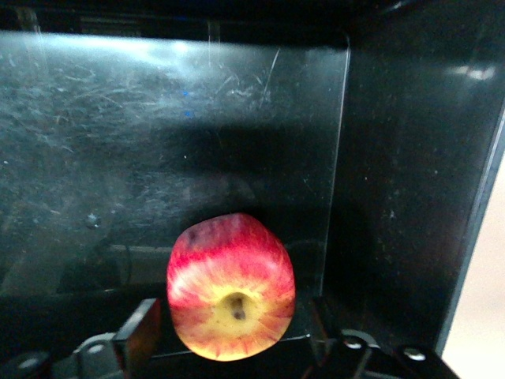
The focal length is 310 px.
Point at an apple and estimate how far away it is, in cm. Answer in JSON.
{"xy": [231, 288], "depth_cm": 13.9}
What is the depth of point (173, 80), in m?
0.162
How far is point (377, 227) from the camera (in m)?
0.160
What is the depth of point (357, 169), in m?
0.175
